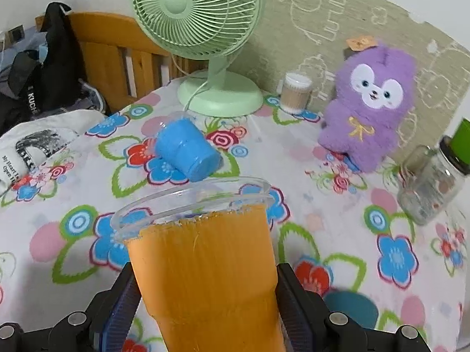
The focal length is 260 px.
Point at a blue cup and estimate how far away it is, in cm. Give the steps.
Position in the image: (183, 146)
Edge pixels: (170, 163), (203, 134)
Span in pixels = √((203 − 170)² + (163 − 134)²) = 44 px
Actual span ≈ 5.8 cm
Distance = focal length × actual span ÷ span in pixels = 260 × 5.8 ÷ 44 = 34.3 cm
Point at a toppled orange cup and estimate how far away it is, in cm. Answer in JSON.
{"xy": [201, 255], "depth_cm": 8.8}
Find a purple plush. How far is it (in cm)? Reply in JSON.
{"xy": [375, 80], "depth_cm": 30.7}
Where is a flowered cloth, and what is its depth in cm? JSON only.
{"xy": [34, 258], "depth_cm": 27.0}
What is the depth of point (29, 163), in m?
0.480
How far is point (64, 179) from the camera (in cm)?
35.0
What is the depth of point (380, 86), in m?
0.305
